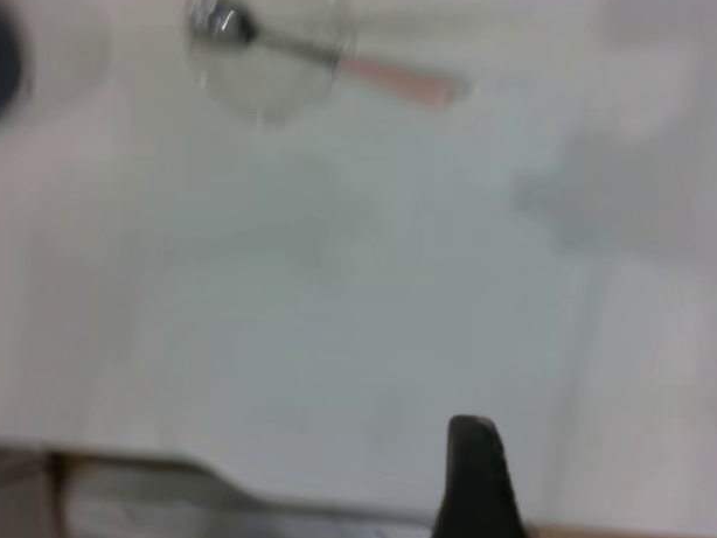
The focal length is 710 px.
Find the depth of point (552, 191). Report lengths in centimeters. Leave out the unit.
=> 35.5
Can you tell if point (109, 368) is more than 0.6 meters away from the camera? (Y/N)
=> N
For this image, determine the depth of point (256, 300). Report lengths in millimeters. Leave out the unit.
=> 413
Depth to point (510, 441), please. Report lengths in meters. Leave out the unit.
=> 0.403
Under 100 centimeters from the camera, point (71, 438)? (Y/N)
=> Y
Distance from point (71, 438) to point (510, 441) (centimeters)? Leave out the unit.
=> 28.6
